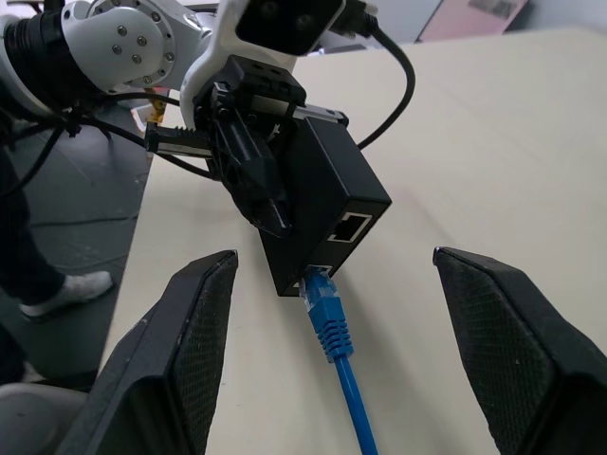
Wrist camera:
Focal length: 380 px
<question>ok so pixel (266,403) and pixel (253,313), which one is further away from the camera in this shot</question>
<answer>pixel (253,313)</answer>
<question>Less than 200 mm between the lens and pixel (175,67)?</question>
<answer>no</answer>
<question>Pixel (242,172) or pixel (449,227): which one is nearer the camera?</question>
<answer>pixel (242,172)</answer>
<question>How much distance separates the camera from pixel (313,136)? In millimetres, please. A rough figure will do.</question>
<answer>143 mm</answer>
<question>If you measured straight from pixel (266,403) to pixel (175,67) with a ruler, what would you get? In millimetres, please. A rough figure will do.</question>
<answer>208 mm</answer>
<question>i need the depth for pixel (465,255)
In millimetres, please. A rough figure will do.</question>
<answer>91 mm</answer>
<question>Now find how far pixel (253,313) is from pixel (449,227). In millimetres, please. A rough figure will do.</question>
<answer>158 mm</answer>
